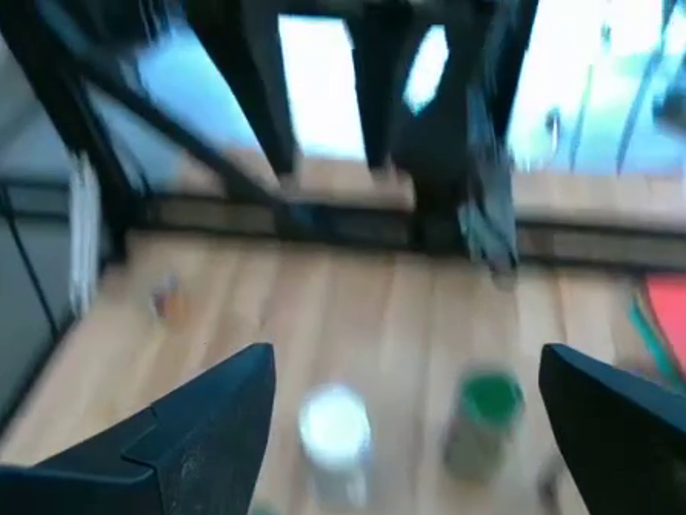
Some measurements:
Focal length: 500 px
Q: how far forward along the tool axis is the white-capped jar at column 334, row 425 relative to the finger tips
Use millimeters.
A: 175
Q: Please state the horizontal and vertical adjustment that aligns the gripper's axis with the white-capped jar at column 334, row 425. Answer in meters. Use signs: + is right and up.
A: [-0.030, -0.148]
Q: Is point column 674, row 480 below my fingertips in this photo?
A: yes
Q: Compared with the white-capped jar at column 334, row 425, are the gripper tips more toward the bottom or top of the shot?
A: top
